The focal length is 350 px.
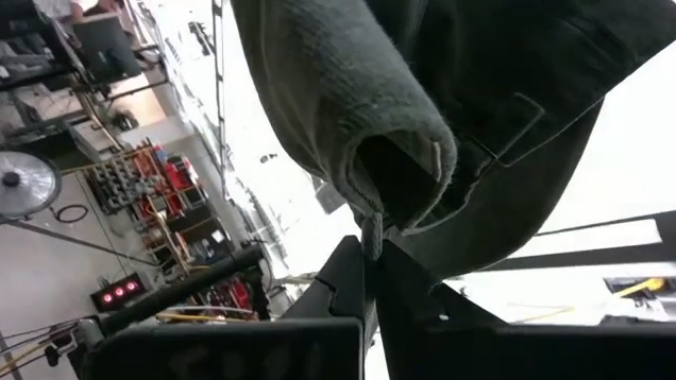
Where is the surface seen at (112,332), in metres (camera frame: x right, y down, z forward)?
(-0.520, 0.330, 0.785)

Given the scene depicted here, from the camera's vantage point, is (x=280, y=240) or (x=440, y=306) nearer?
(x=440, y=306)

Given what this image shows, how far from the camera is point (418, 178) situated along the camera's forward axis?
0.325 ft

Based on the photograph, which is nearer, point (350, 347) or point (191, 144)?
point (350, 347)

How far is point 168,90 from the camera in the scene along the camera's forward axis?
431.0 centimetres

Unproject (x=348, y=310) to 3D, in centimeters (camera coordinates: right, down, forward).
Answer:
(0.2, 2.2, 6.2)

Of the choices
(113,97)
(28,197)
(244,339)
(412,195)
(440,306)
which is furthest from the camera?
(113,97)

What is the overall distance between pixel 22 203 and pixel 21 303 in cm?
70.8

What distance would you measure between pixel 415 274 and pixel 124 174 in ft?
16.048

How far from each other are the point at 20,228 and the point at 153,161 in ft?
5.368

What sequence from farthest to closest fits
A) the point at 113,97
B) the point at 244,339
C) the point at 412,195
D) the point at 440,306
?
the point at 113,97, the point at 412,195, the point at 440,306, the point at 244,339

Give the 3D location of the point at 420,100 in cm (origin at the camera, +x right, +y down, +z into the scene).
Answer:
(2.0, -2.2, 8.3)

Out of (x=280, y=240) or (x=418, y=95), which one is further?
(x=280, y=240)

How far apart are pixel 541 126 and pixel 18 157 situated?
3412 mm

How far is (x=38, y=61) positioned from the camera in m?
3.469

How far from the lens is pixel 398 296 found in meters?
0.073

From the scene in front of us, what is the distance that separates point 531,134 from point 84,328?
91.3 cm

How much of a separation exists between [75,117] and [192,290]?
4236mm

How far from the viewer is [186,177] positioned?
4.348m

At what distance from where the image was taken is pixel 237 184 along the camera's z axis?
4.373 meters

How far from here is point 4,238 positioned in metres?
2.561

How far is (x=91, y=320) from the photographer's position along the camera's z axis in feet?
2.464

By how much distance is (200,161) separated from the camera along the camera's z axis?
438.4 cm
